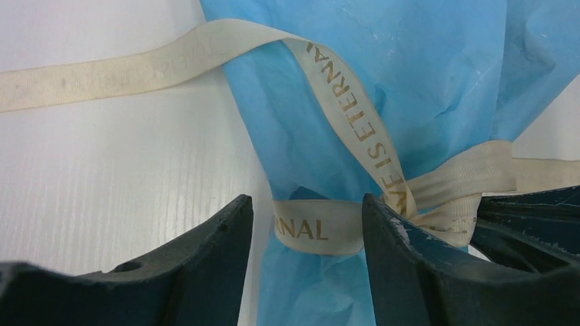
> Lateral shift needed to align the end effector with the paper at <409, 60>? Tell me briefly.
Roughly 5.3 centimetres to the right for the paper at <409, 60>.
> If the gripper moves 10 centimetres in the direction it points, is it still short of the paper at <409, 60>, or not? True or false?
false
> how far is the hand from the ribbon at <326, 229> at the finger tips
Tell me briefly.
About 1.7 centimetres straight-line.
